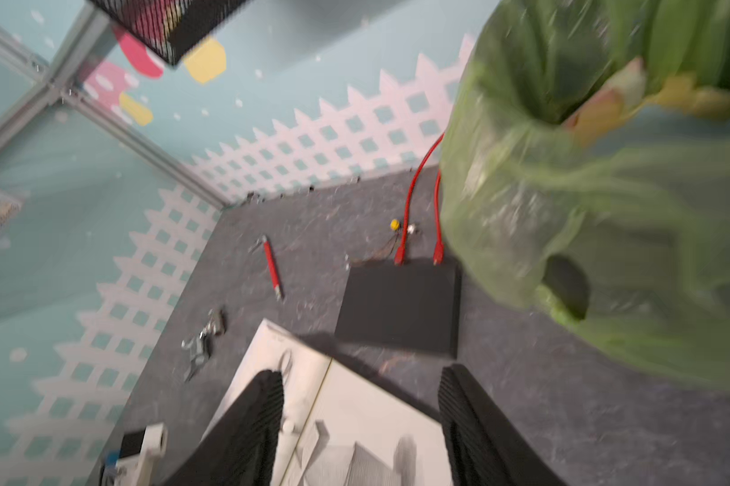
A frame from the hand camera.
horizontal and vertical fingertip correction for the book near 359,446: Left 0 centimeters, down 27 centimeters
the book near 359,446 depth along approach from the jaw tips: 13 centimeters
